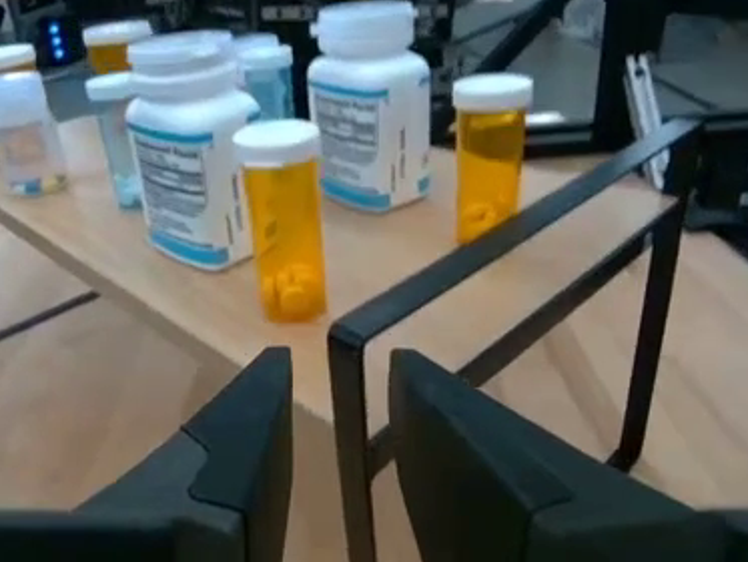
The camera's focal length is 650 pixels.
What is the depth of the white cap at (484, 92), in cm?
21.7
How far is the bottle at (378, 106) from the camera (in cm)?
28.5
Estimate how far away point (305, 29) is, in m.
0.565
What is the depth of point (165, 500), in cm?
6.0
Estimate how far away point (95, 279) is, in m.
0.275
